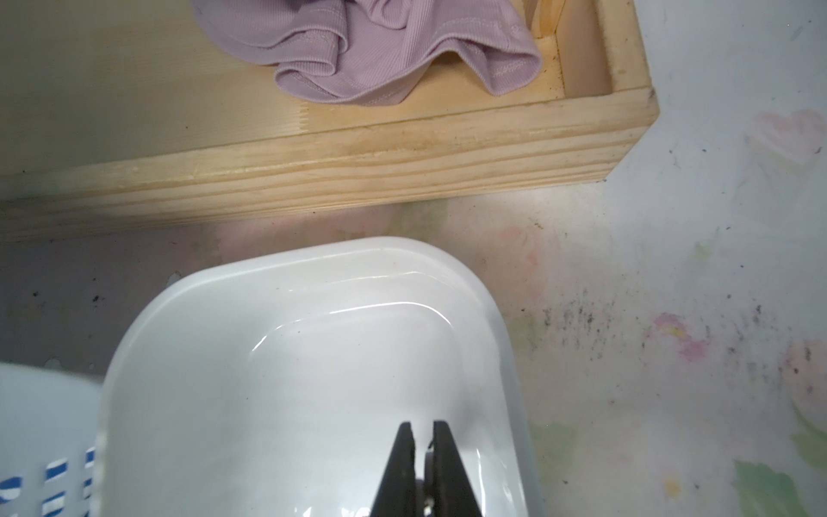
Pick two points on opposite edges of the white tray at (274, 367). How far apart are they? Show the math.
Physical size ≈ 15.7 cm
Edges: (106, 377), (515, 377)
Apparent size = 515 - 106 = 409 px
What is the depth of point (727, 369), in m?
0.15
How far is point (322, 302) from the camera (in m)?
0.17
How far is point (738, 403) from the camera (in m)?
0.15
